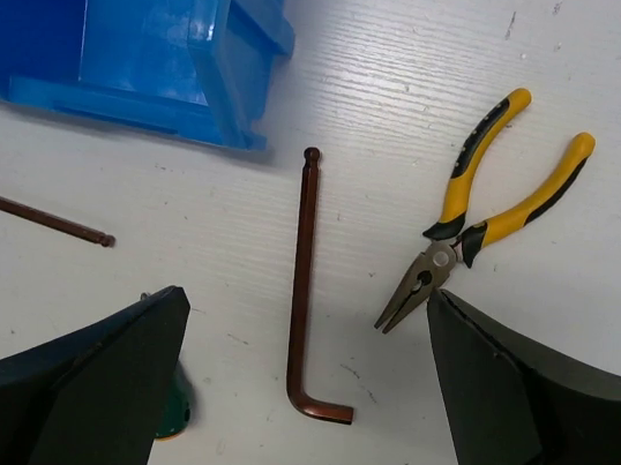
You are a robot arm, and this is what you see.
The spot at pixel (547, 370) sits 0.080m from the camera.
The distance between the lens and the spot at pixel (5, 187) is 0.327m.
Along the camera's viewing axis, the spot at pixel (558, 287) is 0.264m out.
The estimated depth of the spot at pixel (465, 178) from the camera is 0.255m.
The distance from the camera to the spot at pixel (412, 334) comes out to 0.285m.
